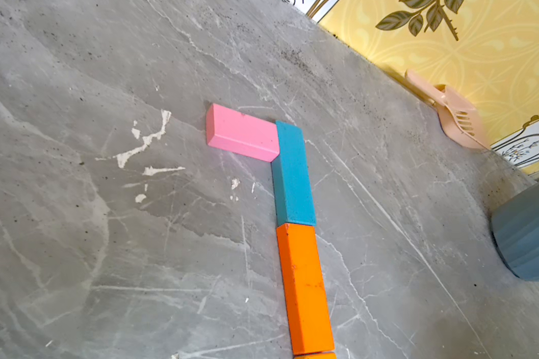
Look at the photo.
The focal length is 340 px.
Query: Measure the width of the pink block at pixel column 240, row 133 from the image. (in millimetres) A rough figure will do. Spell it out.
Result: Thirty-one millimetres.
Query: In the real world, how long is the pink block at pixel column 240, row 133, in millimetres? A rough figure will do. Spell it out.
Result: Sixty-two millimetres.
